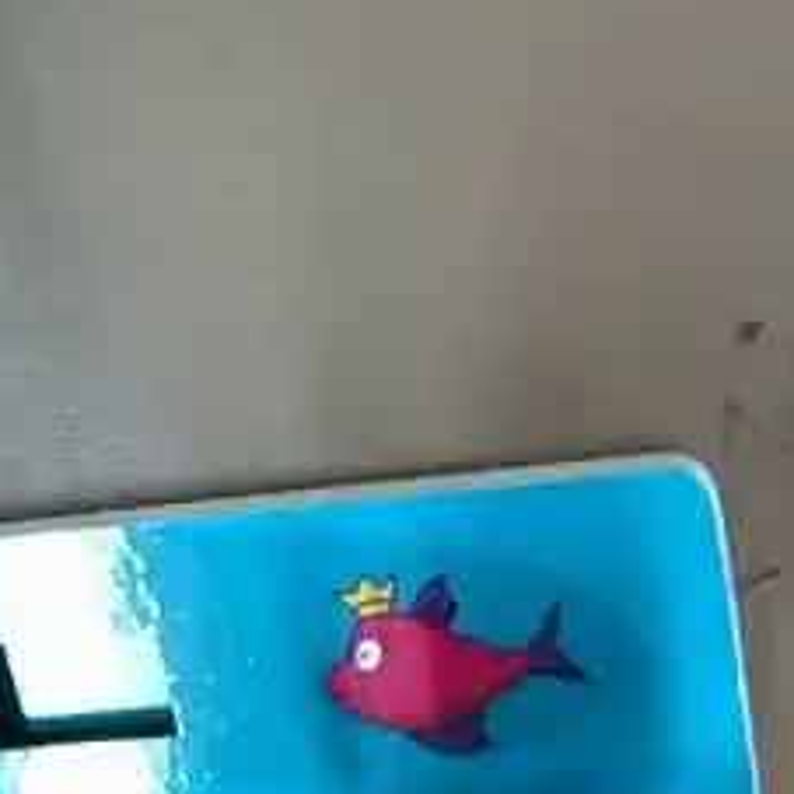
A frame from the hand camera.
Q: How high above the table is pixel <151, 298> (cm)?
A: 0 centimeters
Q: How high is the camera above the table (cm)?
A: 15 centimeters
